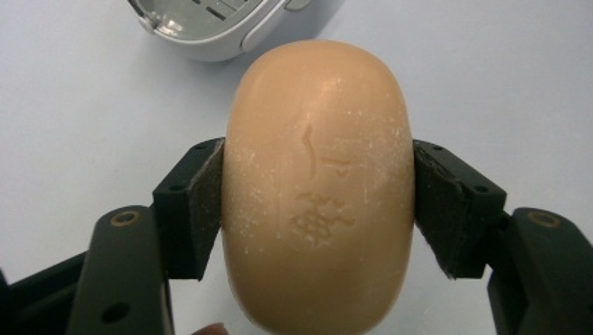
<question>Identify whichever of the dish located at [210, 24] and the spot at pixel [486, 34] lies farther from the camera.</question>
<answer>the spot at pixel [486, 34]</answer>
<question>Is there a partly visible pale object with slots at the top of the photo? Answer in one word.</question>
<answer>Yes</answer>
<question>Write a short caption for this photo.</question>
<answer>Robot gripper holding a tan soap bar</answer>
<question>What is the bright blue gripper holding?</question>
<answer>The gripper is black, not bright blue, and it is holding a tan bar that looks like soap.</answer>
